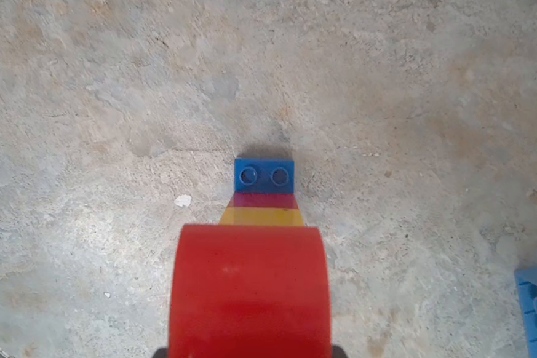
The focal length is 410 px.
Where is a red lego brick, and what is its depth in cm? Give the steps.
Position in the image: (250, 293)
Edges: (168, 350), (330, 351)
Apparent size = √((330 − 168)² + (351 − 350)²) = 162 px
Actual size ≈ 3.0 cm
Depth = focal length × actual size / apparent size = 410 × 3.0 / 162 = 7.6 cm
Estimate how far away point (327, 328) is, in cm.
7.7
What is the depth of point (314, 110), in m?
0.24
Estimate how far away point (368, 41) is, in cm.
23.6
